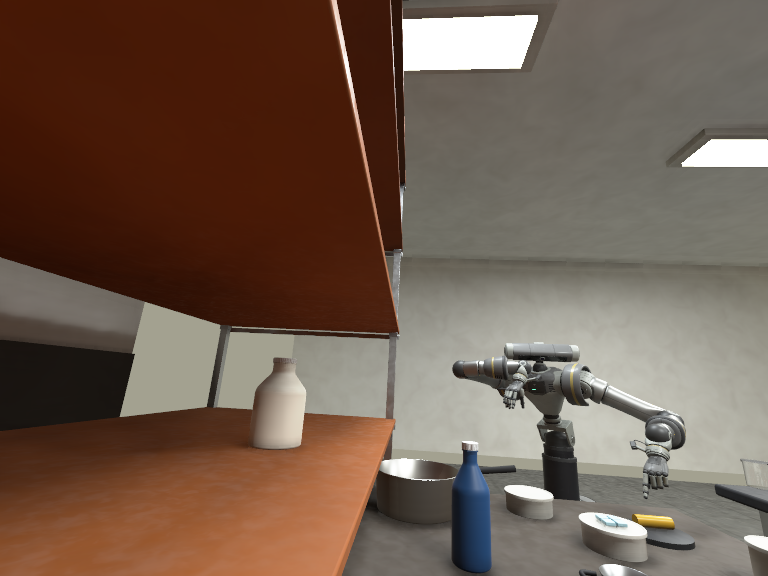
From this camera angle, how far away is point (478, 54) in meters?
2.484

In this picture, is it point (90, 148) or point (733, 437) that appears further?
point (733, 437)

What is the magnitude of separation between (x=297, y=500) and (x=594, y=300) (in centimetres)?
702.6

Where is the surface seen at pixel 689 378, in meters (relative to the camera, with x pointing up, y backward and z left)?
(-1.565, -5.905, -5.285)

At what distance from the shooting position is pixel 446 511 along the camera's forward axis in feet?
3.349

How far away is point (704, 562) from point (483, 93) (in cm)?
315.0

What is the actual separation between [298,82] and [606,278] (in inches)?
293.19

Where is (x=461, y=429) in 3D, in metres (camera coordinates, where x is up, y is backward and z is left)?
(-2.465, -5.947, -1.350)

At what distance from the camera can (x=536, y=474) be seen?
15.402 feet

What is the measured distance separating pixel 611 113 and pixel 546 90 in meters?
0.713

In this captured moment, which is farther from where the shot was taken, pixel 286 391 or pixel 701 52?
pixel 701 52

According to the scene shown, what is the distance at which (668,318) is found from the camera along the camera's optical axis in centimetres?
619.6

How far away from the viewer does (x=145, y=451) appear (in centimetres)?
100.6

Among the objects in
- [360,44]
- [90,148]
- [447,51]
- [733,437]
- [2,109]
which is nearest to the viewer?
[2,109]

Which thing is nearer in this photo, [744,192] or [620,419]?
[744,192]

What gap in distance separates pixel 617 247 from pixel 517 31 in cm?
482.6

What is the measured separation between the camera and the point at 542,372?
1742mm

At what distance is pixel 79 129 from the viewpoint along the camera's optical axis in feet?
1.661

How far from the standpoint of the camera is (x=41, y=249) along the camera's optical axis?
3.460ft

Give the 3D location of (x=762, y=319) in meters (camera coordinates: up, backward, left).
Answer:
(-0.561, -6.076, -6.738)

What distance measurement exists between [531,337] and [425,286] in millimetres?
2158

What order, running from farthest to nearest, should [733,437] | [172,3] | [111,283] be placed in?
[733,437] → [111,283] → [172,3]

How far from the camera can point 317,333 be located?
97.69 inches
